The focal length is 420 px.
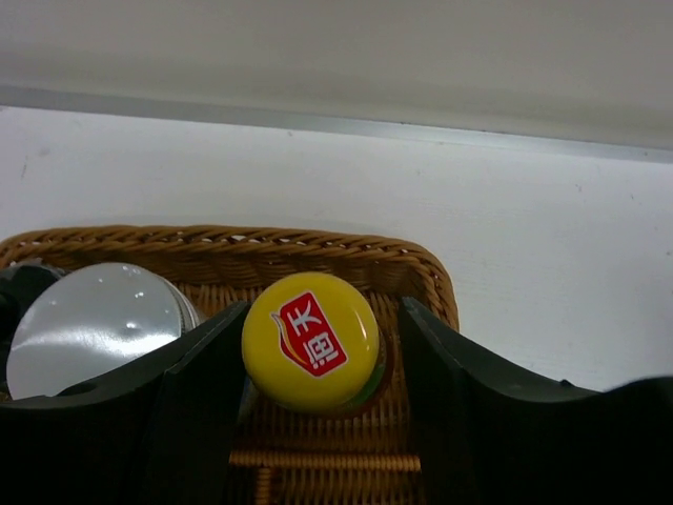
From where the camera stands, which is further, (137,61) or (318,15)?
(137,61)

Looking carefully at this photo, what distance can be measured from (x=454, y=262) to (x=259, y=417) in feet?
0.588

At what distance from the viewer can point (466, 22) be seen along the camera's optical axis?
30.0 centimetres

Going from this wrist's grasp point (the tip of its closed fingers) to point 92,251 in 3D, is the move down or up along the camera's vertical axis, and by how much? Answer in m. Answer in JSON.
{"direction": "up", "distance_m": 0.022}

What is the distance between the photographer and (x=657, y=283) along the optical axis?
1.025 ft

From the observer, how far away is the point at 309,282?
0.323 feet

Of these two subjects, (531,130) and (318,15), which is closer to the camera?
(318,15)

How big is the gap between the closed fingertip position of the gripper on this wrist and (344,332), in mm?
55

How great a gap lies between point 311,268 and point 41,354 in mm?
162

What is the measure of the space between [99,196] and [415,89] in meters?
0.286

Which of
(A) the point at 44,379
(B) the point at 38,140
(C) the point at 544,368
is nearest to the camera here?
(A) the point at 44,379

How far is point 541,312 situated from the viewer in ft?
0.993

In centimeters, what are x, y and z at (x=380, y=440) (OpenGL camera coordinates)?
(2.6, -11.5, -25.6)

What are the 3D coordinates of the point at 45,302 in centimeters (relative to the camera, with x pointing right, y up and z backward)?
(-10.1, -1.6, -14.2)

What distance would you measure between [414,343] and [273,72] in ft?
1.049

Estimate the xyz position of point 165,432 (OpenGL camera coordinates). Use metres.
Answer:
(-0.032, -0.033, -0.076)

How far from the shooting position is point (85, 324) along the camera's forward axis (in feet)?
0.451

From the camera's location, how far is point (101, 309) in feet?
0.458

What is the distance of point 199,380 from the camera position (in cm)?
9.4

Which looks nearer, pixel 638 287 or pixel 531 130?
pixel 638 287

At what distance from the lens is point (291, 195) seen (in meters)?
0.341

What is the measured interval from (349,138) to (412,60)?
0.266ft

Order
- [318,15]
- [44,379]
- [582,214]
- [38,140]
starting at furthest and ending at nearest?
[38,140]
[582,214]
[318,15]
[44,379]

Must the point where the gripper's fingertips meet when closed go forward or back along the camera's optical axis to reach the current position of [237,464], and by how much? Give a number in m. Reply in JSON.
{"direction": "forward", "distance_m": 0.060}

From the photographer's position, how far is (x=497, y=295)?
30.8cm

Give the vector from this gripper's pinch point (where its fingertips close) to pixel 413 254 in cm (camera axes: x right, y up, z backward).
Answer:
(5.1, 2.1, -10.3)

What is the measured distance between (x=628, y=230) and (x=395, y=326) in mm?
211
